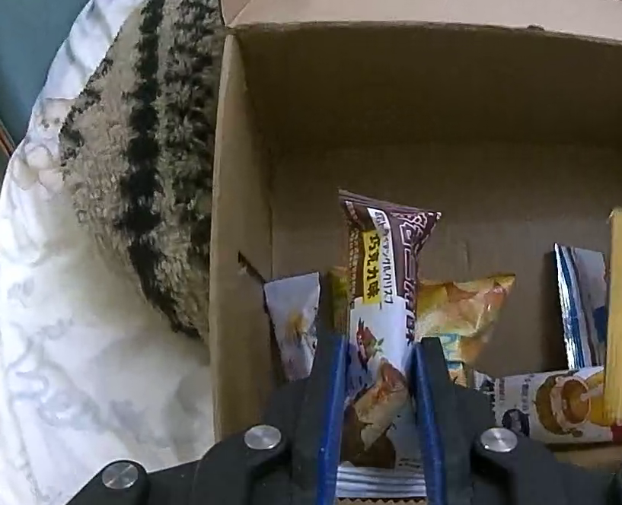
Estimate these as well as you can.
Operator: whats closer to the camera the striped fluffy blanket located at column 144, row 108 or the brown chocolate packet located at column 377, row 297
Tell me briefly.
Robot: It's the brown chocolate packet.
Operator: Given 50 cm, is the white bedsheet located at column 68, row 337 nearer the camera than that? Reply YES or NO.
Robot: YES
Operator: camera to the point at column 62, row 440 distance pls
Use centimetres. Roughly is fine. Tell me briefly.
Robot: About 23 cm from the camera.
Operator: What's nearer the camera in this picture, the point at column 7, row 281 or the point at column 36, row 396? Tell me briefly.
Robot: The point at column 36, row 396 is nearer.
Operator: The point at column 28, row 331 nearer to the lens than the cardboard box located at column 494, row 108? Reply YES or NO.
Robot: NO
Operator: how far away is the point at column 332, row 106 from the striped fluffy blanket located at column 144, row 108
Use centimetres. Roughly is fine. Tell me briefly.
Robot: Around 11 cm, point to point.
Operator: Which is closest to the camera between the point at column 521, row 330 and the point at column 386, row 26? Tell me briefly.
Robot: Going with the point at column 386, row 26.
Operator: Q: distance between the white bedsheet located at column 68, row 337 and the cardboard box located at column 494, row 108 in centimetres? Roughly is fine. Tell me briefly.
Robot: Best guess: 29 cm.
